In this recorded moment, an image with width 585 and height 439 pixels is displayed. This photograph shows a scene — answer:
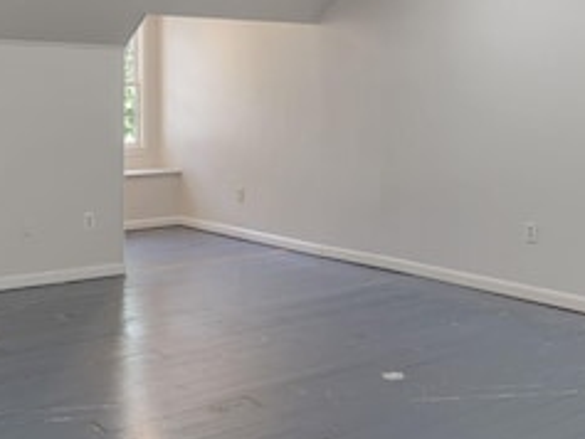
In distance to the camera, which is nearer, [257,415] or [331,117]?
[257,415]

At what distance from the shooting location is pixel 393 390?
365 centimetres

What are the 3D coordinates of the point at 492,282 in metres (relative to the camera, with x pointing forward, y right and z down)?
(5.41, 1.27, 0.38)

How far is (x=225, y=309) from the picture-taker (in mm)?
5093

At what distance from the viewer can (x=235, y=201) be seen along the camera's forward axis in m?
7.63

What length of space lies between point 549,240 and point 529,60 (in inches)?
42.7

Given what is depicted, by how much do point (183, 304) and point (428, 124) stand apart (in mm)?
2018

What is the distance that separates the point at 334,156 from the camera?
21.4 feet

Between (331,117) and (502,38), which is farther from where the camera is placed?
(331,117)

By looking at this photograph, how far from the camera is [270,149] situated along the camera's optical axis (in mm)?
7155

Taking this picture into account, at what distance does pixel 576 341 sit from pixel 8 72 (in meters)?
3.87

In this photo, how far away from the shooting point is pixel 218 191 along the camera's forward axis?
7855 millimetres

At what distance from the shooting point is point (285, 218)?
7.10 metres

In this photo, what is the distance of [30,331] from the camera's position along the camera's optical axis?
15.2ft

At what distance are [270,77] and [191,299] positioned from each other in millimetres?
2431

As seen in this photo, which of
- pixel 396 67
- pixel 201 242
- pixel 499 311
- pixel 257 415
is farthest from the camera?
pixel 201 242

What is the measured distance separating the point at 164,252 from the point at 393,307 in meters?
2.51

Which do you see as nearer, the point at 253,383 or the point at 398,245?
the point at 253,383

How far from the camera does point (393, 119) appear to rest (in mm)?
5954

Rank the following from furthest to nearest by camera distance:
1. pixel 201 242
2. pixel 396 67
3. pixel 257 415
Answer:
pixel 201 242
pixel 396 67
pixel 257 415

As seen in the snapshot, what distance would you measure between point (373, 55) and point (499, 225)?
159cm

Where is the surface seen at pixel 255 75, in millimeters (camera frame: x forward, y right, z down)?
(7206, -320, -1268)

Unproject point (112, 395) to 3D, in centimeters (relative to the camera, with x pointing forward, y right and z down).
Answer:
(364, -75, 72)
